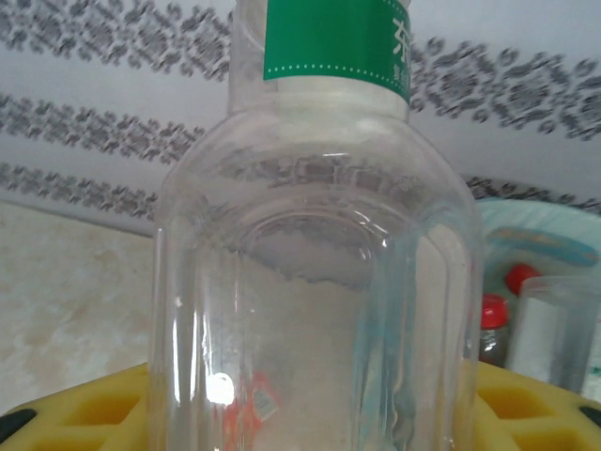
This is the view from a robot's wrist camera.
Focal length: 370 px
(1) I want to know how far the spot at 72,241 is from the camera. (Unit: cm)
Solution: About 61.8 centimetres
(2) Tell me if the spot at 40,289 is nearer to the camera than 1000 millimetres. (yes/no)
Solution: Yes
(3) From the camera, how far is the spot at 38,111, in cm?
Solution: About 48.0 centimetres
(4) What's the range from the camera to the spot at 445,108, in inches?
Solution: About 13.7 inches
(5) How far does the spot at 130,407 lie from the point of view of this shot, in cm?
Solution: About 6.9 centimetres
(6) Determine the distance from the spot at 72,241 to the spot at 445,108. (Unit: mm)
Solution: About 603 millimetres
